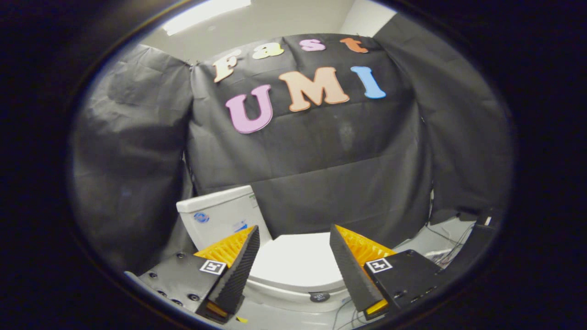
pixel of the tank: (220,215)
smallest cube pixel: No smallest cube in view.
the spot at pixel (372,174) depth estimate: 29.9 inches.
